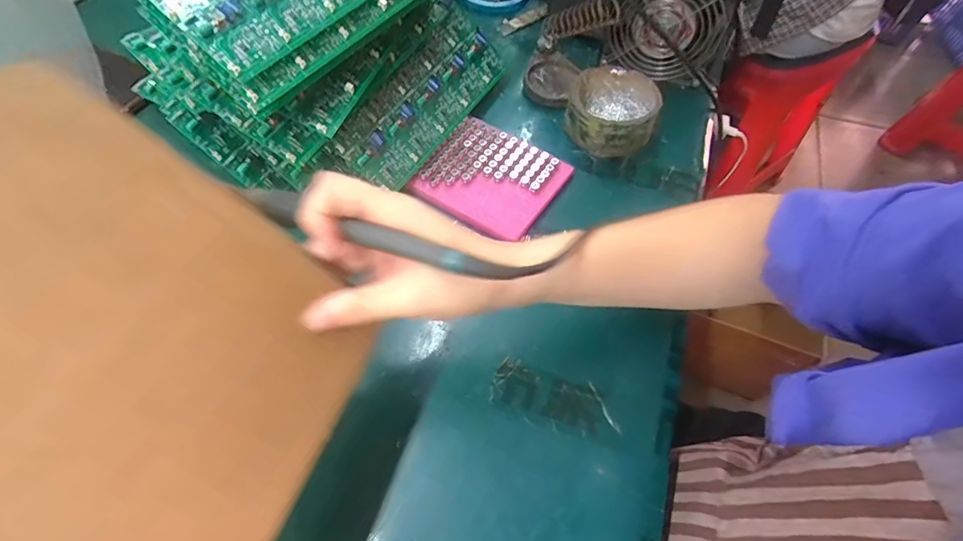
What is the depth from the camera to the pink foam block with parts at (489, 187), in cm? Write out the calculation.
Edges: (437, 150), (543, 211)
Physical span across the view ≈ 11.8 cm
Apparent span = √((543 − 437)² + (211 − 150)²) = 122 px
Focal length ≈ 460 px
Depth = focal length × physical span ÷ apparent span = 460 × 11.8 ÷ 122 = 44.5 cm
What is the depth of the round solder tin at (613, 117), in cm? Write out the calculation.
Edges: (565, 110), (660, 110)
Physical span across the view ≈ 9.7 cm
Apparent span = 660 − 565 = 95 px
Depth = focal length × physical span ÷ apparent span = 460 × 9.7 ÷ 95 = 47.0 cm
